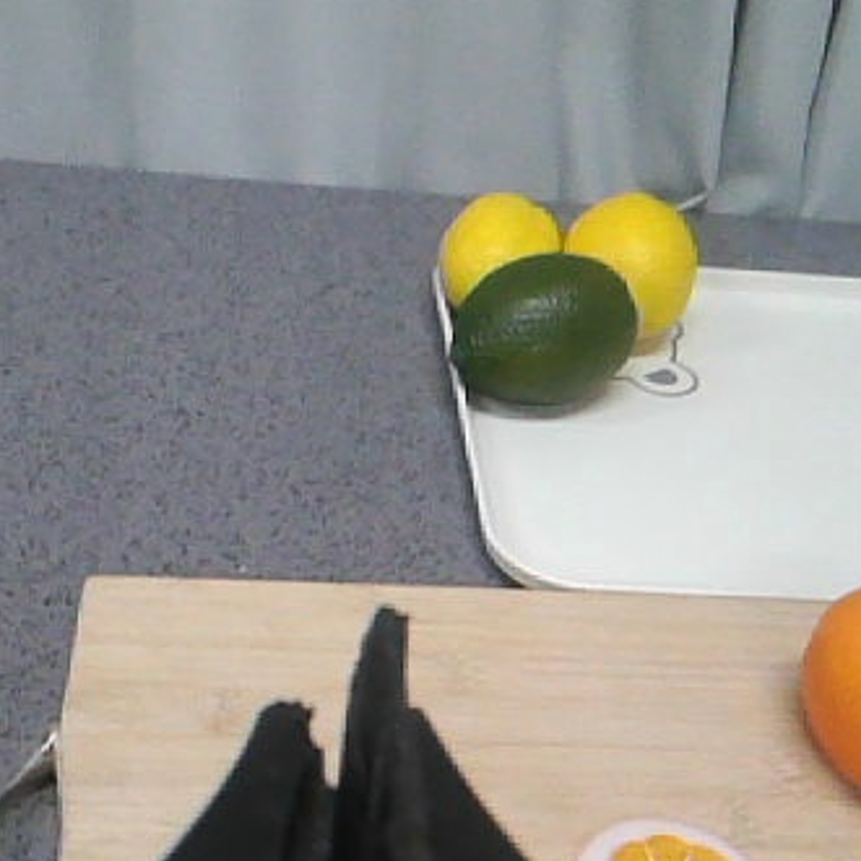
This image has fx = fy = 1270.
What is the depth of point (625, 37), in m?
0.70
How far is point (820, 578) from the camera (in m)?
0.49
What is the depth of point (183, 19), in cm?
68.1
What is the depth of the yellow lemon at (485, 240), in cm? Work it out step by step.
True size ≈ 5.6 cm
Opposite edges: (441, 265), (544, 209)
Size in the image = sqrt((544 - 441)^2 + (265 - 209)^2) = 117 px
Distance from the camera = focal length * true size / size in the image = 1270 * 5.6 / 117 = 60.8 cm
